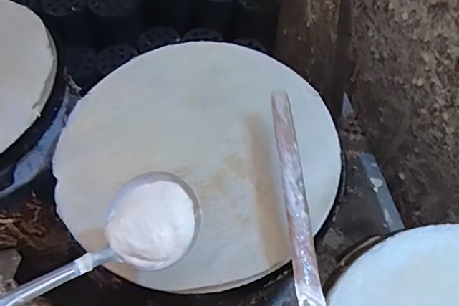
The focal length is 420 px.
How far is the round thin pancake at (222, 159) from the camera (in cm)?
58.5
